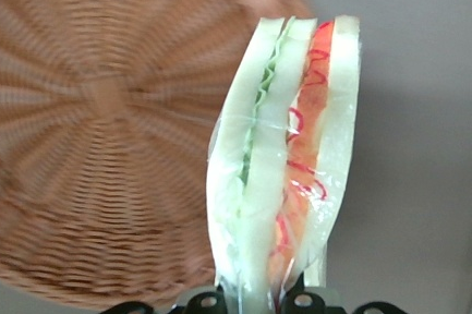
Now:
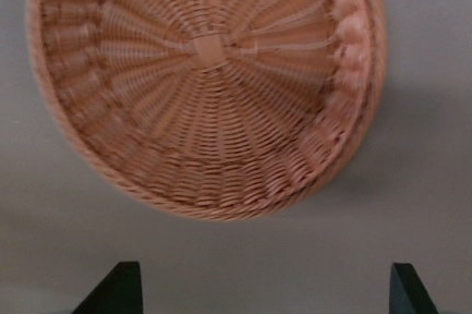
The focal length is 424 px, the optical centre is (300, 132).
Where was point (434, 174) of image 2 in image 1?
[392, 238]
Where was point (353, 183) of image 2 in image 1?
hidden
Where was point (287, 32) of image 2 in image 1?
[205, 72]
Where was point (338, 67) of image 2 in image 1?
hidden
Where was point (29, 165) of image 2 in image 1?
out of view
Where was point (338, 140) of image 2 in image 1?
hidden
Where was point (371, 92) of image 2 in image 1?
hidden
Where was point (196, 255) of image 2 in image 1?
out of view
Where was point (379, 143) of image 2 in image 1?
hidden
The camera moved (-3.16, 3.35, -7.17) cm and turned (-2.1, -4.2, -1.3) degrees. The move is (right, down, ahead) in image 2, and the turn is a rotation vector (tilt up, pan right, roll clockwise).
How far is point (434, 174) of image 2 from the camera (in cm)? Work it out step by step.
Same point in image 1: (392, 238)
Lens distortion: small
Without the rotation = (392, 238) rotated by (2.1, 4.2, 1.3) degrees = (422, 226)
Parallax in y = 226 − 174 = 52 px
Pixels from centre = 226 − 132 = 94 px
Depth = (focal length × move down − pixels from centre × move ahead) / parallax = (424 × 3.35 − 94 × (-7.17)) / 52 = (1420.4 − (-673.98)) / 52 = 2094.38 / 52 = 40.3 cm
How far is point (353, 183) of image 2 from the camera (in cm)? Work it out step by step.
Same point in image 1: hidden, so can't triangulate
Estimated depth ≈ 41.5 cm
